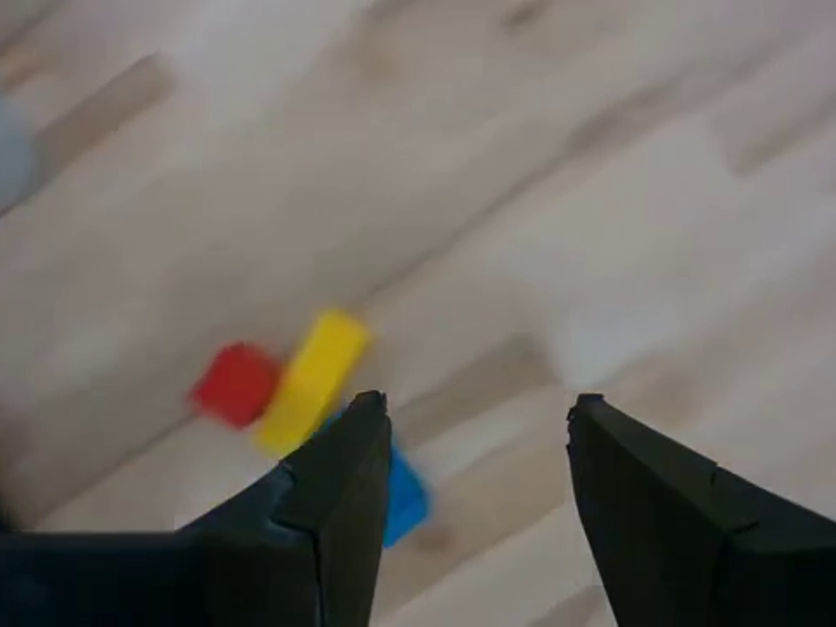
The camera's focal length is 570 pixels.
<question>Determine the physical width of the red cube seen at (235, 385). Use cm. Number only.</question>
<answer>3.1</answer>
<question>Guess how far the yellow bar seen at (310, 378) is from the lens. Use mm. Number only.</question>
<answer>272</answer>
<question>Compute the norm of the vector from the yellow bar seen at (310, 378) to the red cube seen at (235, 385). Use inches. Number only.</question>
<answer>1.4</answer>
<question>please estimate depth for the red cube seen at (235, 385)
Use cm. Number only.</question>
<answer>25.9</answer>
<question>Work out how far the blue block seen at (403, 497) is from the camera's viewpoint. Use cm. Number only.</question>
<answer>26.8</answer>
